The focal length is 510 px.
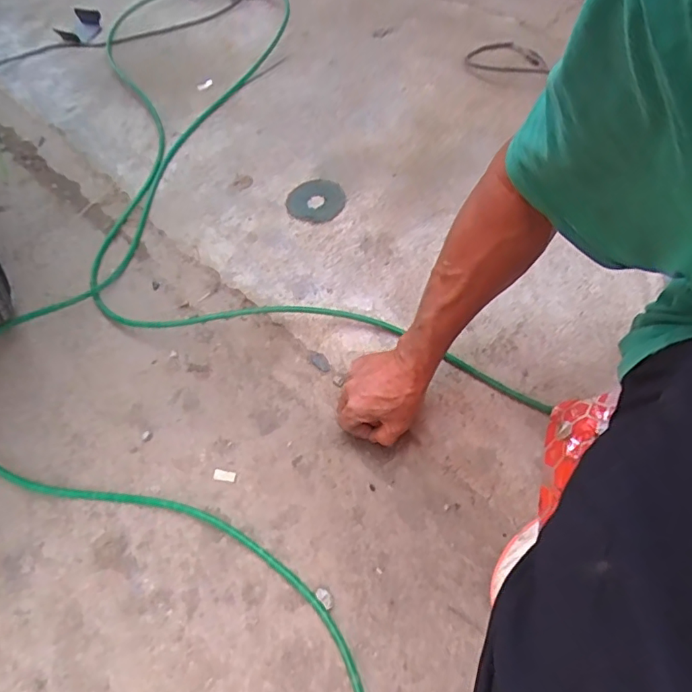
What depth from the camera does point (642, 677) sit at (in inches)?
6.67

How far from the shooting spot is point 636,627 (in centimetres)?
18.3

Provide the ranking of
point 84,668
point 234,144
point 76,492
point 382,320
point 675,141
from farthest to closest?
point 234,144
point 382,320
point 76,492
point 84,668
point 675,141

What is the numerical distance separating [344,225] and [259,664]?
60.3 cm

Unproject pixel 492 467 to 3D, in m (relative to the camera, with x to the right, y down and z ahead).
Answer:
(0.176, 0.145, 0.617)

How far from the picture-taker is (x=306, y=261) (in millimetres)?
793

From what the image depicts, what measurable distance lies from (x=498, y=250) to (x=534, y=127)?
0.396ft

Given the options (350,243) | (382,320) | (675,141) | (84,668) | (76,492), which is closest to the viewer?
(675,141)

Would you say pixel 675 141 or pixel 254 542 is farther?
pixel 254 542

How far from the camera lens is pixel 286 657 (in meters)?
0.50

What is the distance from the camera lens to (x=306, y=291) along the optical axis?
2.497 ft

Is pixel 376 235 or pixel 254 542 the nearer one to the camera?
pixel 254 542

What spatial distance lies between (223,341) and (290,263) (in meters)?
0.16

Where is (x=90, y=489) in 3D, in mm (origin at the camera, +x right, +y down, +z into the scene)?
(-294, 166, 593)

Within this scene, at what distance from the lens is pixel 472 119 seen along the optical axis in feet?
3.10

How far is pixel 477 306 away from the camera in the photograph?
1.780 ft

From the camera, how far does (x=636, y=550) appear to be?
0.686 ft

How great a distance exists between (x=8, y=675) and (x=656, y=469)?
0.58 metres

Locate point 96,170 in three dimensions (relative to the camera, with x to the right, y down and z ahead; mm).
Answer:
(-482, -338, 992)

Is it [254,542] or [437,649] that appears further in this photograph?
[254,542]

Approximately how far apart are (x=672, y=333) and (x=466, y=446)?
303mm

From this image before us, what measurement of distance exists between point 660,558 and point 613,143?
0.770 feet

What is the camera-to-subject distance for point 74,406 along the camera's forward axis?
0.66 m
